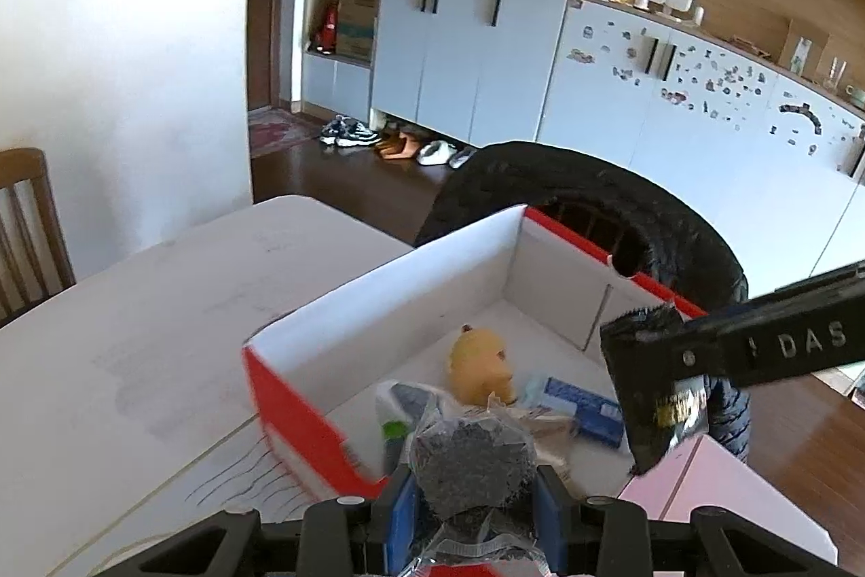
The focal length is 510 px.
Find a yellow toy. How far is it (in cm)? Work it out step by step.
Location: (481, 365)
Edge pixels: (447, 366), (510, 366)
Size in the image = 510 - 447 = 63 px
True size ≈ 4.9 cm
Depth = focal length * true size / size in the image = 510 * 4.9 / 63 = 39.7 cm
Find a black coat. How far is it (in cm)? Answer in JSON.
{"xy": [614, 208], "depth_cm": 67.3}
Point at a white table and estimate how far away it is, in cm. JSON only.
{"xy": [106, 342], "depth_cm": 39.1}
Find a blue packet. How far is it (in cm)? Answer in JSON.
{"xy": [582, 407], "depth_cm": 41.0}
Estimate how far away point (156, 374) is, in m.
0.381
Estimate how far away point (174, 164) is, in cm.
103.6
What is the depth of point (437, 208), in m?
0.829
